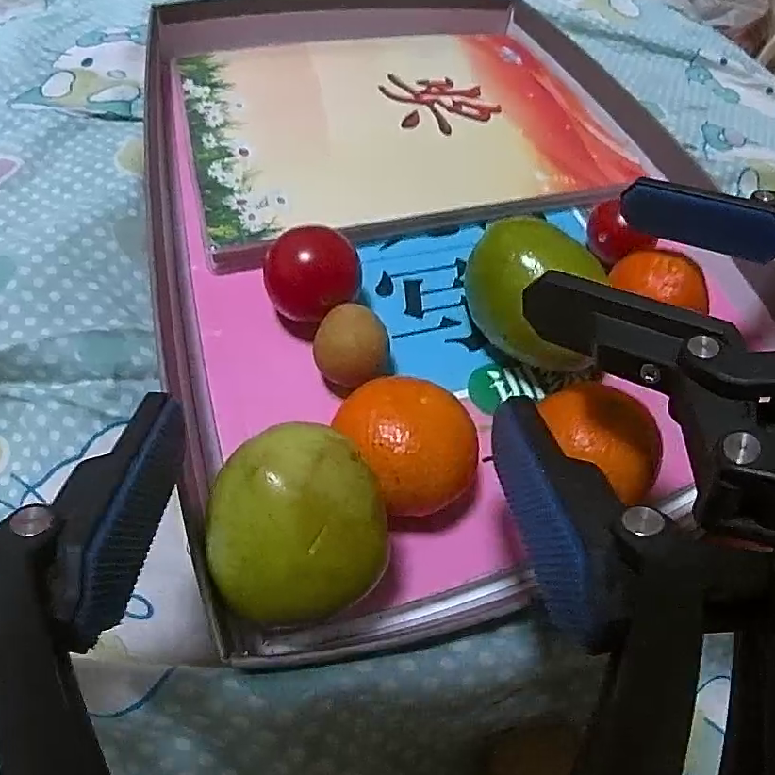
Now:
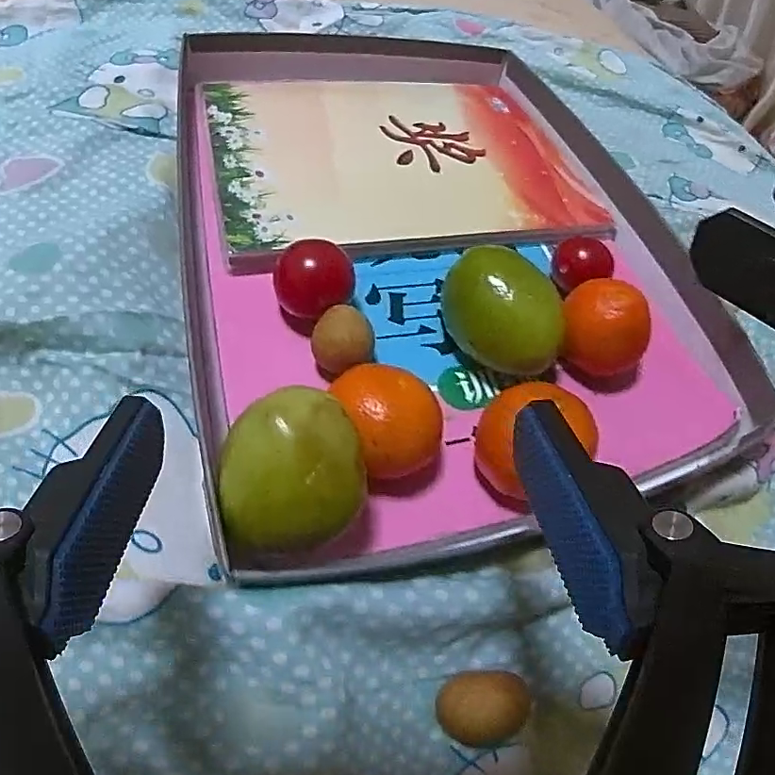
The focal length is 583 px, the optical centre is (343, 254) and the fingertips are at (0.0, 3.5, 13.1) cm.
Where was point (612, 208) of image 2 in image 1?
[647, 163]
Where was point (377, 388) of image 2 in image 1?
[393, 409]
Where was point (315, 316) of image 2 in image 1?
[316, 318]
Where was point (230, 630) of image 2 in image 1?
[233, 724]
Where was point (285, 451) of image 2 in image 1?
[279, 516]
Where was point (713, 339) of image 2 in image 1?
[769, 304]
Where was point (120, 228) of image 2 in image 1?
[83, 230]
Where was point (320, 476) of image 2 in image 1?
[326, 541]
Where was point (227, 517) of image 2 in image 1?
[220, 589]
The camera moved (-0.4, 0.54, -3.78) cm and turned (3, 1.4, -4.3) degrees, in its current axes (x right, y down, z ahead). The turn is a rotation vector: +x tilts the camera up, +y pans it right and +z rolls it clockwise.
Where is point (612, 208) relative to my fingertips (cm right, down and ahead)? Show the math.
In image 1: (647, 163)
Lens distortion: too large to triangulate
Depth by eye ≈ 30.0 cm
Right of the camera ≈ 15.0 cm
Down from the camera ≈ -2.5 cm
Offset = (right, down, depth) - fingertips = (15.0, -2.5, 30.0) - (0.0, 3.5, 13.1) = (15.0, -6.0, 16.9) cm
Between the fingers? no
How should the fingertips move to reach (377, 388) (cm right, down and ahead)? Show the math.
In image 1: (393, 409)
Lens distortion: small
Corrected for the turn = (393, 409) rotated by (-3, -1.4, 4.3) degrees = (366, 445)
Parallax in y = 445 - 388 = 57 px
Pixels from centre = 445 - 254 = 191 px
Depth = (focal length × move down - pixels from centre × move ahead) / parallax = (583 × 0.54 - 191 × (-3.78)) / 57 = (314.82 - (-721.98)) / 57 = 1036.8 / 57 = 18.2 cm
Right of the camera = (x - centre x) × depth / focal length = (377 - 343) × 18.2 / 583 = 1.1 cm
Down from the camera = (y - centre y) × depth / focal length = (388 - 254) × 18.2 / 583 = 4.2 cm
Offset = (right, down, depth) - fingertips = (1.1, 4.2, 18.2) - (0.0, 3.5, 13.1) = (1.1, 0.7, 5.1) cm
Between the fingers? no
